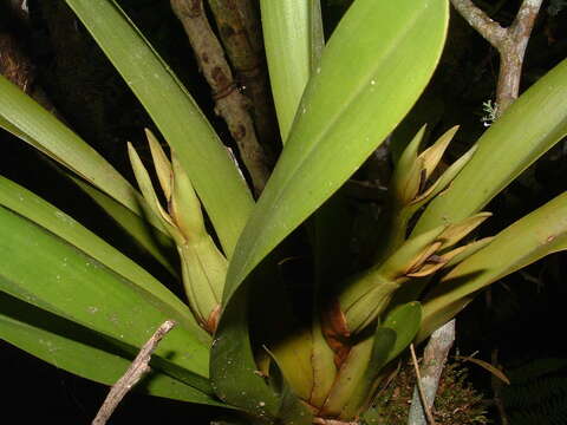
Please tell me the depth of the brown bract sheath at (336, 331) as seen from the camera.
A: 0.56 meters
B: 0.23 meters
C: 0.36 meters
D: 0.87 meters
C
Would you mind estimating how wide the brown bract sheath at (336, 331) is?
A: 0.02 meters
B: 0.01 meters
C: 0.03 meters
B
